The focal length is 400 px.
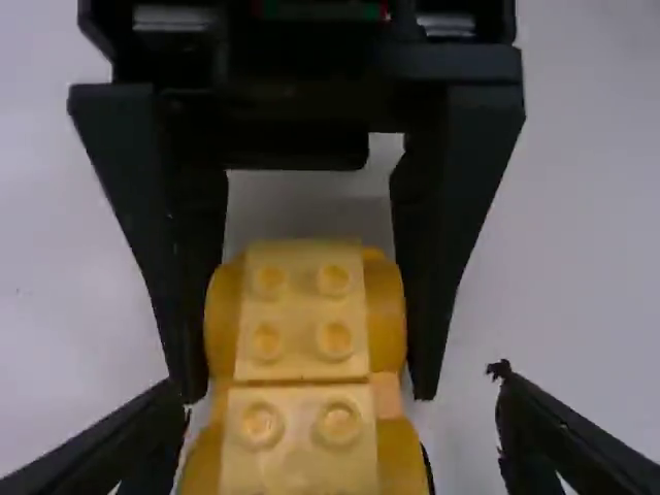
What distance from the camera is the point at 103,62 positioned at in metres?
0.222

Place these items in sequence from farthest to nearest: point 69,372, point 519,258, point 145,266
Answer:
point 519,258 > point 69,372 > point 145,266

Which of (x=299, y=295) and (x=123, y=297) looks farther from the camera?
(x=123, y=297)

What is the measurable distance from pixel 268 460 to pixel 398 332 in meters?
0.044

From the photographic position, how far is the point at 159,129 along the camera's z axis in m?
0.089

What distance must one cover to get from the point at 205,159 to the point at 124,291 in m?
0.065

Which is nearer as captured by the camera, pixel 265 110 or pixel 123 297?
pixel 265 110

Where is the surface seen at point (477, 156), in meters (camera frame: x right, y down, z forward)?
(0.032, -0.022, 0.093)

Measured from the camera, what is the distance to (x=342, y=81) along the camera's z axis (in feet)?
0.300

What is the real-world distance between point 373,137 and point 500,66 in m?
0.103

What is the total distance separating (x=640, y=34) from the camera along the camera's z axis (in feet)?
0.769

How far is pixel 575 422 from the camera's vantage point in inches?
2.71

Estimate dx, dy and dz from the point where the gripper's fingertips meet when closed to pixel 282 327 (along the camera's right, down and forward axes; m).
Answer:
(-0.014, -0.016, 0.002)

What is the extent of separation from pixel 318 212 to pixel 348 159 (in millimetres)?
35

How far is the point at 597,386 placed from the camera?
130 millimetres

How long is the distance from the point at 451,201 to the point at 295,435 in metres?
0.063

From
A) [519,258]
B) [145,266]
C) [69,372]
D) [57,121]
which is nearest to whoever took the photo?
[145,266]

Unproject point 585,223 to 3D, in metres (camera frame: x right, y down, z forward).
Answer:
(0.101, -0.012, 0.164)

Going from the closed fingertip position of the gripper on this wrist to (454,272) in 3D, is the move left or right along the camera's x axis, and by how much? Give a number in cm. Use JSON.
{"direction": "right", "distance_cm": 2.8}

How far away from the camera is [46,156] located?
0.605ft

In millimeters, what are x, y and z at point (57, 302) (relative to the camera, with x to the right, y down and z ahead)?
(-103, 19, 146)

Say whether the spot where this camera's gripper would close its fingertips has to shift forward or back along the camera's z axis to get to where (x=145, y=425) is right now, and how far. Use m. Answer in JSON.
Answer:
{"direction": "back", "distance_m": 0.019}

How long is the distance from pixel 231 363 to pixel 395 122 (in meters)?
0.079

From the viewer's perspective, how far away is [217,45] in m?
0.095

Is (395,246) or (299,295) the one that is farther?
(395,246)

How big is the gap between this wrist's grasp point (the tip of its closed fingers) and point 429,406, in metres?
0.045

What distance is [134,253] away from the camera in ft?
0.316
